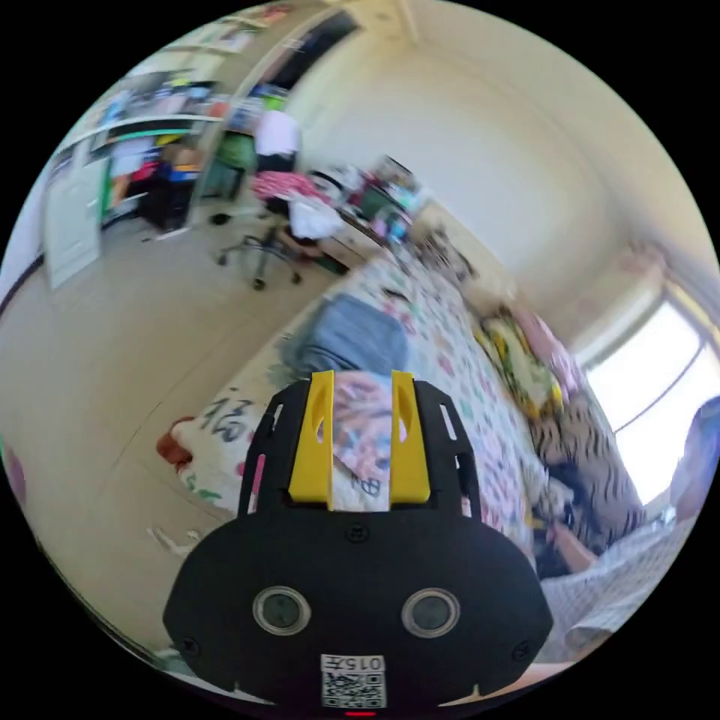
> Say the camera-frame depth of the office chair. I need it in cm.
around 118.1cm
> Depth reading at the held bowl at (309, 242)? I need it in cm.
I don't see the held bowl anywhere in the frame.
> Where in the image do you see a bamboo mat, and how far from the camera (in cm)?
This photo doesn't show any bamboo mat.
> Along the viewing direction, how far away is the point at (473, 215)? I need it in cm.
around 165.2cm
